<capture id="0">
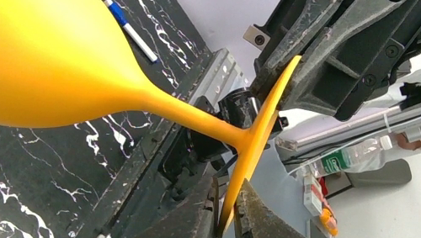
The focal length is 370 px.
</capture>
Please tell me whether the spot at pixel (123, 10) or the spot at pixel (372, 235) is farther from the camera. The spot at pixel (372, 235)
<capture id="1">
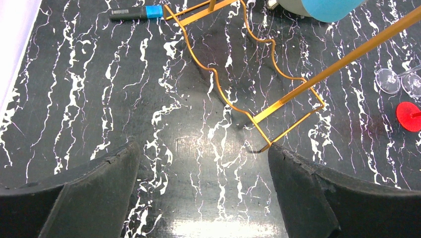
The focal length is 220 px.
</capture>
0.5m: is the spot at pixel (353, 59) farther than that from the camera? No
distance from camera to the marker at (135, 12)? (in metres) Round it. 0.43m
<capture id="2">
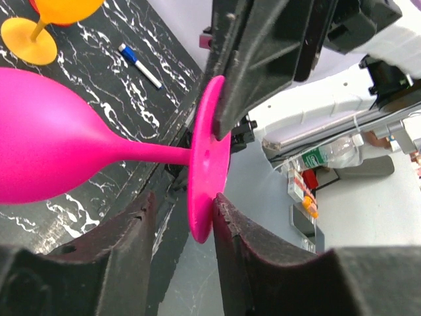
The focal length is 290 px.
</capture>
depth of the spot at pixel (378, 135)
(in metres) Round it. 0.75m
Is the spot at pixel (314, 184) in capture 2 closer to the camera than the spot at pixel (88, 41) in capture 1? No
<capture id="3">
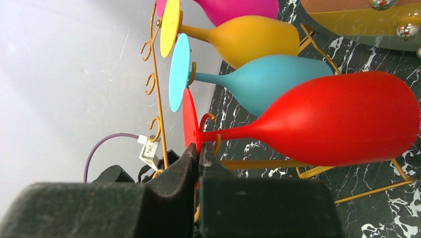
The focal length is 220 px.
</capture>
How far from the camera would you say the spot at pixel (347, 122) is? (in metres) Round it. 0.14m
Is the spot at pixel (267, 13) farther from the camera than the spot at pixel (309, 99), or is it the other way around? The spot at pixel (267, 13)
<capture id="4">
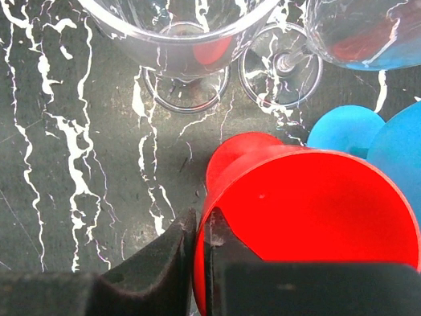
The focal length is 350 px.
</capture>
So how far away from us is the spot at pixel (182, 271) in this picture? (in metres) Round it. 0.10m
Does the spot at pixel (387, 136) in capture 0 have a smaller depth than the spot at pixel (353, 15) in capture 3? No
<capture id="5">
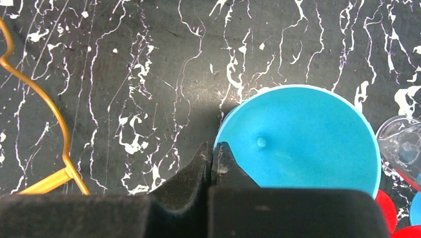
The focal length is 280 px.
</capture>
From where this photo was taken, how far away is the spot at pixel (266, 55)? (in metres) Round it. 0.30m
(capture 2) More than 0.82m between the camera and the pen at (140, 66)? No
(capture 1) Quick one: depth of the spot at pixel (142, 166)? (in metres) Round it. 0.37m
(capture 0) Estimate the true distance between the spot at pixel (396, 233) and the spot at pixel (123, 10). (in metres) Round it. 2.66m
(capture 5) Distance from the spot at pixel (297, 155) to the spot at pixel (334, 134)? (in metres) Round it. 0.04m
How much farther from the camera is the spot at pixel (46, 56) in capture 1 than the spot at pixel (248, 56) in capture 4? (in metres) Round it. 0.12m
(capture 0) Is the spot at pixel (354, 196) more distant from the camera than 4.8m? No
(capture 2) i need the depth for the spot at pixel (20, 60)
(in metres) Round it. 0.37m
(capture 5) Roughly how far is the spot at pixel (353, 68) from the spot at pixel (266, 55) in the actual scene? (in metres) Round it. 0.10m
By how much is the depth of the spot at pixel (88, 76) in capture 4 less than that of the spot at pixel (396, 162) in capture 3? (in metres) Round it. 0.06m
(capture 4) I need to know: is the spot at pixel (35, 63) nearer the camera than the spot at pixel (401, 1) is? No
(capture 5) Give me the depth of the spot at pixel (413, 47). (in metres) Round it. 0.30m
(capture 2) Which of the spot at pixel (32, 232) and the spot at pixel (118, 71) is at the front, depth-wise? The spot at pixel (32, 232)
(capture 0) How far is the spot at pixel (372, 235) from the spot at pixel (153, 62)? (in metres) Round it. 2.61m
